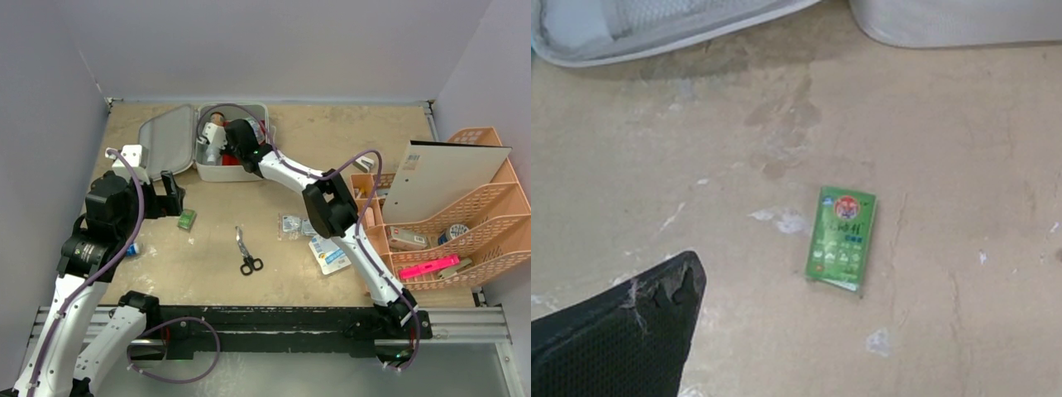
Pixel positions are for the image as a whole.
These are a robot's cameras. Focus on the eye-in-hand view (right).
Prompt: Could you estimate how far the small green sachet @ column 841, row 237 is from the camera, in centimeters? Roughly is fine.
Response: The depth is 38cm.

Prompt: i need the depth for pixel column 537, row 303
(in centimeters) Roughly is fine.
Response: Depth: 40cm.

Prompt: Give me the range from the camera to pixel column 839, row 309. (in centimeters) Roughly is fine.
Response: Approximately 39cm.

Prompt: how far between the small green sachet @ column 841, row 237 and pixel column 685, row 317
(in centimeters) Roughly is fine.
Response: About 24cm, straight-line.

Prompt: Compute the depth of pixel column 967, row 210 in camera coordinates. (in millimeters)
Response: 403mm or so.

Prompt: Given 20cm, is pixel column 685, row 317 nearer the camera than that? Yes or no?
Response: yes

